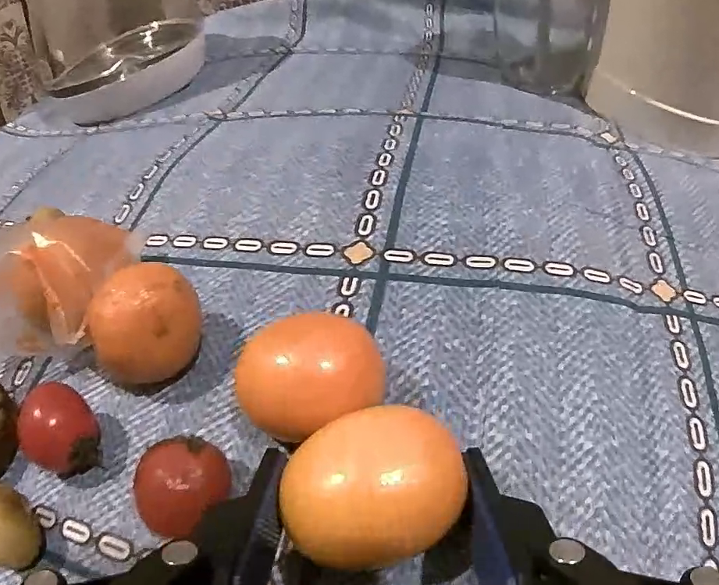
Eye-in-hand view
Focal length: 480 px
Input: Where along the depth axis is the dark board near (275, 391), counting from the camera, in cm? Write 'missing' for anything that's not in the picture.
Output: missing
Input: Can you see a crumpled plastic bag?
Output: Yes.
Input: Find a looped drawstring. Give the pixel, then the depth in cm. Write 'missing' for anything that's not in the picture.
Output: missing
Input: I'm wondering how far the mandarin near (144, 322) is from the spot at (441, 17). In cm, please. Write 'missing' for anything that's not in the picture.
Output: 38.1
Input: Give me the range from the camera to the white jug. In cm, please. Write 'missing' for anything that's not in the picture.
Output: 20.2
